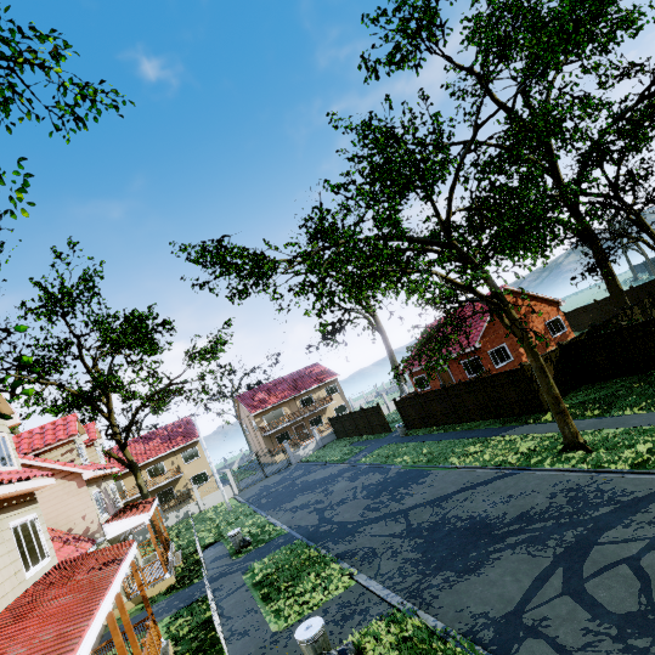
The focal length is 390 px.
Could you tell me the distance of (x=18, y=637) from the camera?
5.76 meters

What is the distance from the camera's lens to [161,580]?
1764 centimetres

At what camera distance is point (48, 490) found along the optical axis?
55.8 feet

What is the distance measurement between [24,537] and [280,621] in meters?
7.18

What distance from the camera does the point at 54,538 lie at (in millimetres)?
15171

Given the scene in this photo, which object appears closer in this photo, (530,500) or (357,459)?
(530,500)

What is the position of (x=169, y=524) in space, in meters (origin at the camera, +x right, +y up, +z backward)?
(-14.23, -17.77, -33.99)

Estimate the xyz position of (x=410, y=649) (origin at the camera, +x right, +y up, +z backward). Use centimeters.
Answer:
(165, -647, -764)

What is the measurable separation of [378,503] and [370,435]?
59.5 feet

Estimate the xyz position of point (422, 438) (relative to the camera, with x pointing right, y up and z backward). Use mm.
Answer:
(6099, -7207, -25105)

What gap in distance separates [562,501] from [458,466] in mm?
6546

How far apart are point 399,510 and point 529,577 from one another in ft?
23.6

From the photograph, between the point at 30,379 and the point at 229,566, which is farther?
the point at 30,379

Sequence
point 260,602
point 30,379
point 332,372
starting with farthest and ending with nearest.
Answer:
point 332,372 > point 30,379 > point 260,602

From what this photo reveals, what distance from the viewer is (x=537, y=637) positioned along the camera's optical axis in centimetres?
678

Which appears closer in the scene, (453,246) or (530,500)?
(530,500)

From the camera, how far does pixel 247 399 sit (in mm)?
52768

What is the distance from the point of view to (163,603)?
51.5 ft

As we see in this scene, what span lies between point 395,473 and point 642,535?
42.8ft

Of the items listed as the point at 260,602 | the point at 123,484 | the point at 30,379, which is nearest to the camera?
the point at 260,602

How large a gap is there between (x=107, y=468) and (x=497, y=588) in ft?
67.1

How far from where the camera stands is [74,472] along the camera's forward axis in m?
17.5

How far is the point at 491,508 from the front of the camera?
39.7 ft
